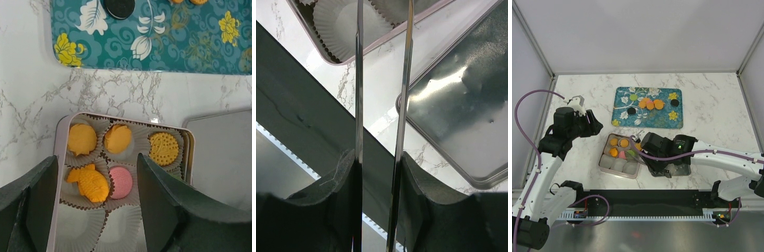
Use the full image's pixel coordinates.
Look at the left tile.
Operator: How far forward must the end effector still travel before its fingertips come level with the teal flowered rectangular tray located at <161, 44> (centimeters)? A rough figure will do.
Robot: 28 cm
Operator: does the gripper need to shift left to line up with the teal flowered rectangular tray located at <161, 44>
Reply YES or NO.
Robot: NO
